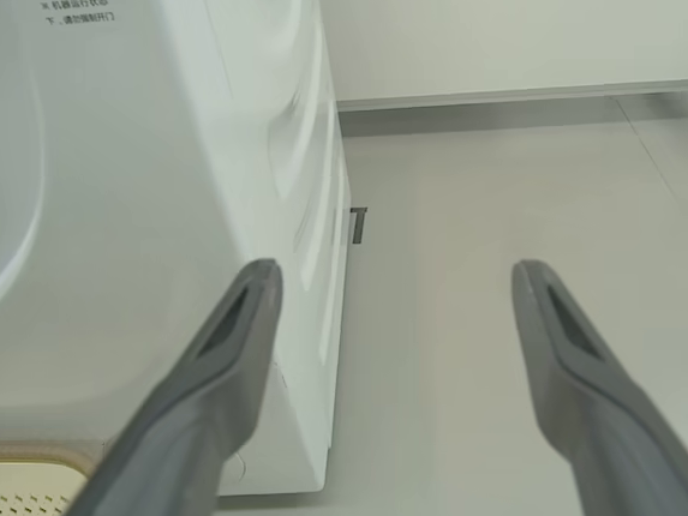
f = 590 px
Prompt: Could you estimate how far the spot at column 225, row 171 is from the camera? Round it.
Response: approximately 0.29 metres

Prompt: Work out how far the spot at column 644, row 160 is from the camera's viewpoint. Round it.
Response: approximately 0.82 metres

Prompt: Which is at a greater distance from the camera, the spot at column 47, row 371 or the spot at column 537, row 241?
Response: the spot at column 537, row 241

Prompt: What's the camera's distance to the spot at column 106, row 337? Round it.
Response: approximately 0.36 metres

